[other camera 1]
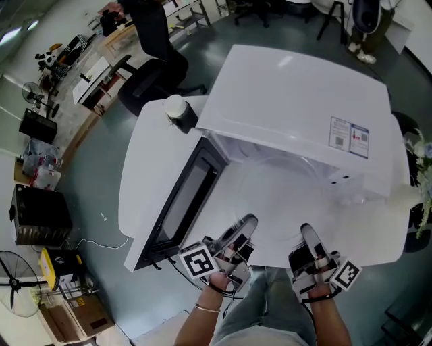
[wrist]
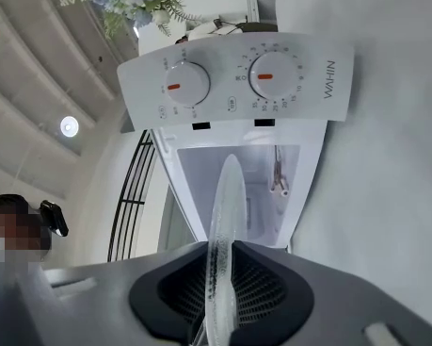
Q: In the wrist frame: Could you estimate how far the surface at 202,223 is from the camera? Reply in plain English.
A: 30.0 cm from the camera.
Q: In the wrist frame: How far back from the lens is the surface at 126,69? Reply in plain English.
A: About 11.4 cm from the camera.
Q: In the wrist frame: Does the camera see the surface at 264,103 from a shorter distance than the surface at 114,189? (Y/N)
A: Y
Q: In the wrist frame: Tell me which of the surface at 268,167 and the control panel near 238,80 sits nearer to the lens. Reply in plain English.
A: The control panel near 238,80 is nearer.
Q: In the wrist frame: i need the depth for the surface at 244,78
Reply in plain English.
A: 10.9 cm.
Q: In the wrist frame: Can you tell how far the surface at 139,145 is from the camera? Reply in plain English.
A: I'd say 338.2 cm.
